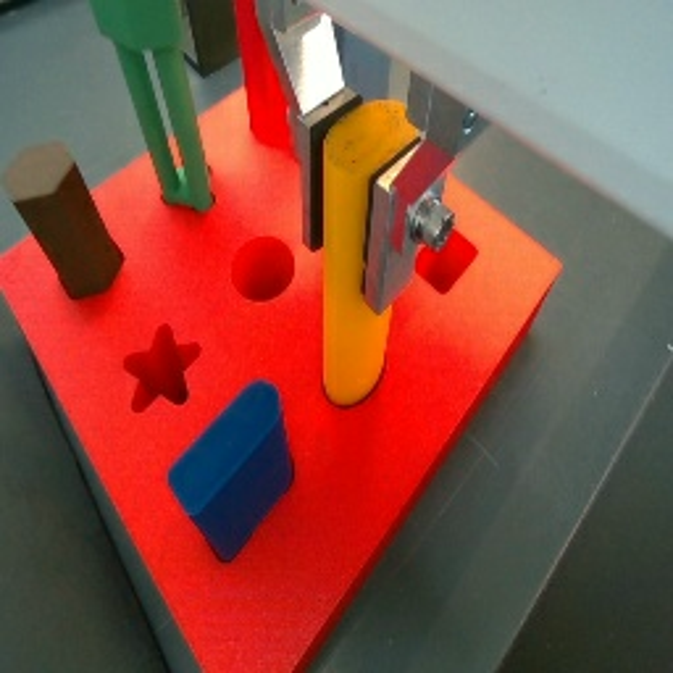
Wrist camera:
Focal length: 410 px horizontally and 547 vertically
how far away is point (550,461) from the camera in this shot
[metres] 0.232 metres
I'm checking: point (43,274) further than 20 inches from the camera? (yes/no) No
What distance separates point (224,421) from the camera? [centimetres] 13.2 centimetres
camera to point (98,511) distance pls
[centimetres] 21.4 centimetres
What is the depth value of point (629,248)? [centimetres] 30.1 centimetres
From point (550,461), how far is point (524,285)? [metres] 0.077 metres
